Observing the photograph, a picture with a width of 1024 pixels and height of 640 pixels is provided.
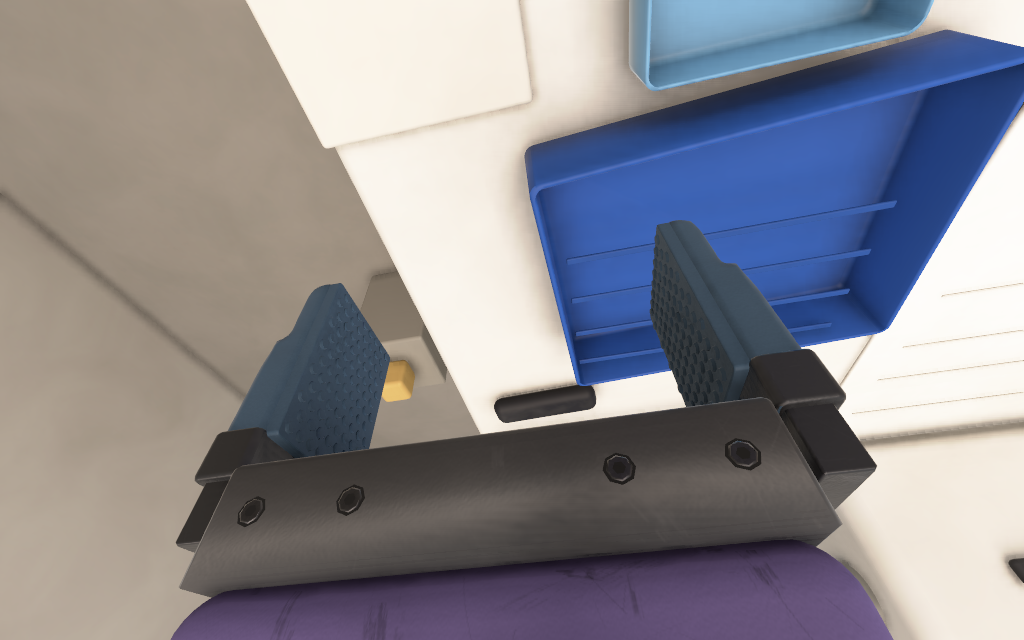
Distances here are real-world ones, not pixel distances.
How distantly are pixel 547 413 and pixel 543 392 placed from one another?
0.036 meters

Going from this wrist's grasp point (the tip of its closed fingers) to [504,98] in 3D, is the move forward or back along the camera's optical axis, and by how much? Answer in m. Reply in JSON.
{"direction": "forward", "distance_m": 0.192}

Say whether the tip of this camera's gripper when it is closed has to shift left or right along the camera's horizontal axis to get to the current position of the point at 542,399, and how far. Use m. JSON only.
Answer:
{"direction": "right", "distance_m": 0.049}

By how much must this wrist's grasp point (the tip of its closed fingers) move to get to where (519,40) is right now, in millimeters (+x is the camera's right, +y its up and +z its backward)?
(8, 201, -164)

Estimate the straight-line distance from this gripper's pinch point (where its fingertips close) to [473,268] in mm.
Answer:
328

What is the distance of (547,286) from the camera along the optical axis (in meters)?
0.475

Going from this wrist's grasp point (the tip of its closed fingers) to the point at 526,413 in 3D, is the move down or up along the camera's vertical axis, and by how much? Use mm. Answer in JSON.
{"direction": "down", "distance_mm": 152}

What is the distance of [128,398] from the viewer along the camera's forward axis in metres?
1.444

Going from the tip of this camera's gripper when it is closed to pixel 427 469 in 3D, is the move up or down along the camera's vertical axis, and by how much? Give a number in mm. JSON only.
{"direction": "down", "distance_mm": 31}

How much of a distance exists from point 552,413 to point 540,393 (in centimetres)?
3.9

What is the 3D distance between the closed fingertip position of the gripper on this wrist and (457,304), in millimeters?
366

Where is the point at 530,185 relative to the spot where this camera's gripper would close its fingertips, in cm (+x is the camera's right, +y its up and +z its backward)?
(1.7, 9.8, -17.9)

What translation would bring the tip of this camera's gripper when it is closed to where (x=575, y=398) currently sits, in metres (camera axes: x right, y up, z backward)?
(0.098, -0.125, -0.467)

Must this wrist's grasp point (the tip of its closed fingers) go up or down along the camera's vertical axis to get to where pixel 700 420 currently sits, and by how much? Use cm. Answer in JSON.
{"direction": "down", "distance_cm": 2.2}

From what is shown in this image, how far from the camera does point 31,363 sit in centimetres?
119.7

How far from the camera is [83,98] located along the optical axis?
1023mm

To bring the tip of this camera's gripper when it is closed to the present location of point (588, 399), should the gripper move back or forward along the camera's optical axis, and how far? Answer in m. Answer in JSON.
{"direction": "forward", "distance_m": 0.468}

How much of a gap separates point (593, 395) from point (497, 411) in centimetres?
14.9

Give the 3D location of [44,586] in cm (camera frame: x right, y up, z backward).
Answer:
(-134.6, -76.7, -114.6)

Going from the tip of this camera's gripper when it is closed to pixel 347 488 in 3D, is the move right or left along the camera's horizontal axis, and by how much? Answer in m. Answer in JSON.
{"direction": "left", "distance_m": 0.025}
